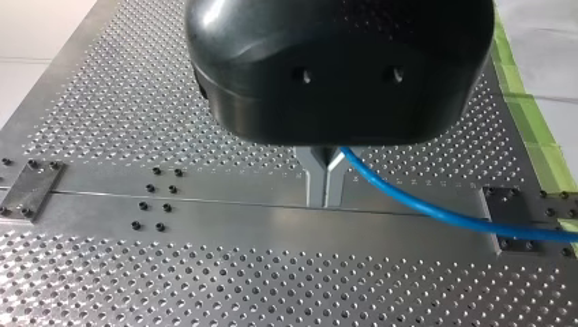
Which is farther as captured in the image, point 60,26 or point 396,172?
point 60,26

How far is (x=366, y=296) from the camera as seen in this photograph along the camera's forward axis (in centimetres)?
46.6

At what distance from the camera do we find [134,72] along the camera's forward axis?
0.721m

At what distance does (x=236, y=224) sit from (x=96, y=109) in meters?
0.321

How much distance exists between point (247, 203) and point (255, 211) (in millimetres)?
18

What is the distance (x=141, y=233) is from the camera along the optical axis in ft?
1.680

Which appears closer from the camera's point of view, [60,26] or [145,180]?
[145,180]

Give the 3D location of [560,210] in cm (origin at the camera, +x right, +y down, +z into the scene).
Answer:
(35.3, 4.5, 54.9)

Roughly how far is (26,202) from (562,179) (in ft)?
2.371

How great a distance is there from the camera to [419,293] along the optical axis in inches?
18.51

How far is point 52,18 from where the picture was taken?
0.838m

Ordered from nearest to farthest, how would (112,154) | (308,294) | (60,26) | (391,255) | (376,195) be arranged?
(308,294), (391,255), (376,195), (112,154), (60,26)

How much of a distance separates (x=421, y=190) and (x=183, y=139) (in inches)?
13.86

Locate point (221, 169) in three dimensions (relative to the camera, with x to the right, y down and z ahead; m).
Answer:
(-0.102, -0.010, 0.582)

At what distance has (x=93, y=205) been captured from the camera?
0.538m

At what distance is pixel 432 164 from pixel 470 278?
178 millimetres

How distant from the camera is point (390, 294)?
0.467 m

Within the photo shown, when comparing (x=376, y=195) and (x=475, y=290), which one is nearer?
(x=475, y=290)

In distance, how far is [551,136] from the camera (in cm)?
64.0

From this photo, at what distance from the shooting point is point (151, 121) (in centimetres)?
64.4

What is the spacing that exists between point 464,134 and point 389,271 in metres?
0.278

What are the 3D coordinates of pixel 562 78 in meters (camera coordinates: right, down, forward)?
(0.478, -0.175, 0.739)

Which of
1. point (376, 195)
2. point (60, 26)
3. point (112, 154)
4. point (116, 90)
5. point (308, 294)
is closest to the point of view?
point (308, 294)
